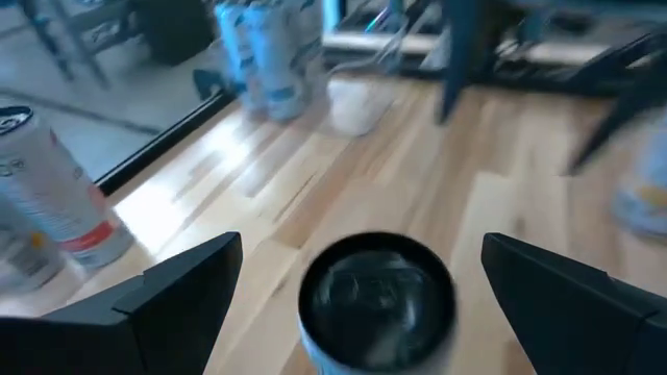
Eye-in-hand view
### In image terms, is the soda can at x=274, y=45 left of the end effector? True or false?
True.

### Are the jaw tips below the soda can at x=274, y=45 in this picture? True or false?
True.

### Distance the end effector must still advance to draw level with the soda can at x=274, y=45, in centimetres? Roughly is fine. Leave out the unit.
37

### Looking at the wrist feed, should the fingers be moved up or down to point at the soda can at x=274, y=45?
up

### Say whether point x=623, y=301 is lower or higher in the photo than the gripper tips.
Lower.

